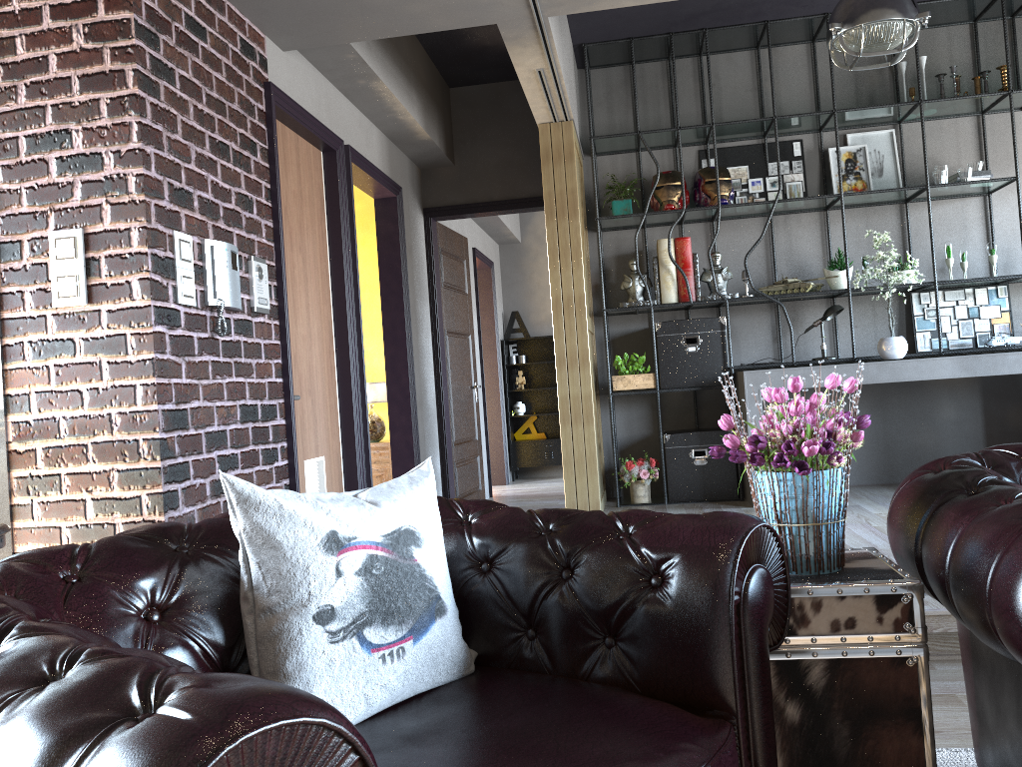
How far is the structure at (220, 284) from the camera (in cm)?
345.4
